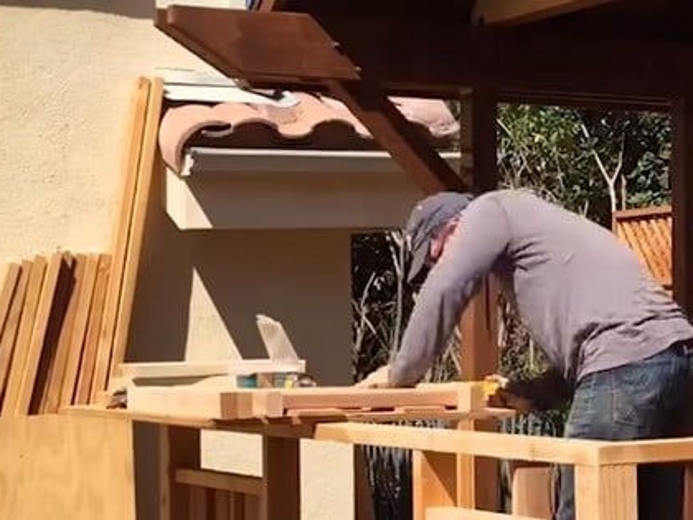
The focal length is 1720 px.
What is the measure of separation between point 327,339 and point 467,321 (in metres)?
0.98

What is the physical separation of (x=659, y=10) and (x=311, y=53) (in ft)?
5.37

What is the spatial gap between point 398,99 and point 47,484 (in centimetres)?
209

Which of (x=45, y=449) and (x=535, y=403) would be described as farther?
(x=45, y=449)

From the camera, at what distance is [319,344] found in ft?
22.9

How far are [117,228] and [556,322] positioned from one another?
2.43 m

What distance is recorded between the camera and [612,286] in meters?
4.42

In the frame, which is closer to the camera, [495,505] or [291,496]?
[291,496]

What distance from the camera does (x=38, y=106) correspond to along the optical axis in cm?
645

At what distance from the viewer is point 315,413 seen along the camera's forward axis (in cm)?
435

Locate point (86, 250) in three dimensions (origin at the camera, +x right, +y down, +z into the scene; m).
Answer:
(-0.99, -0.04, 6.53)

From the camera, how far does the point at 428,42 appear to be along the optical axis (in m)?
5.97

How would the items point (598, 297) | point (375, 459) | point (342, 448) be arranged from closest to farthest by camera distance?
1. point (598, 297)
2. point (342, 448)
3. point (375, 459)

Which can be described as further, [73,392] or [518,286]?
[73,392]

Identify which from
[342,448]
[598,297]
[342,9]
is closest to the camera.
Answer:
[598,297]

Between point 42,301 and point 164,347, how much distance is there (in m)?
0.60

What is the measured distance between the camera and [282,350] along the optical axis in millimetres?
5564

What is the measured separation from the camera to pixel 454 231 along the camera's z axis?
445cm

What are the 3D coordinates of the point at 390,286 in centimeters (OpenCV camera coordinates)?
(40, 24, 1578)

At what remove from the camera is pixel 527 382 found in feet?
15.8

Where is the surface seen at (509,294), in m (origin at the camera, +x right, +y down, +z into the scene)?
(0.44, 0.09, 4.63)

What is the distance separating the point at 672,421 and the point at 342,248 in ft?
8.74

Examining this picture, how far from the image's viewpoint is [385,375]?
14.9 feet
